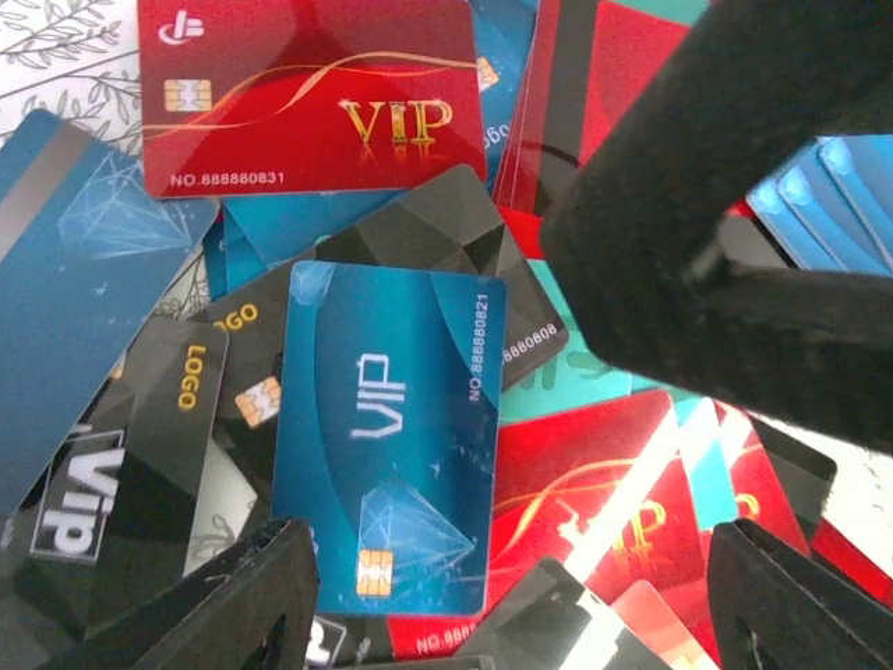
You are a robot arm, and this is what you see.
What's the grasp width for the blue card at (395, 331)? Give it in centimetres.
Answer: 5.3
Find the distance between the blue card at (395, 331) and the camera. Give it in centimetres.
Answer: 15.1
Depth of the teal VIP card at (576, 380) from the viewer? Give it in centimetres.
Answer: 16.1
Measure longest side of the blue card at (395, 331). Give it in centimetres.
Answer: 8.5
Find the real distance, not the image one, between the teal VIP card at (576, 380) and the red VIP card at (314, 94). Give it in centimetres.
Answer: 10.2
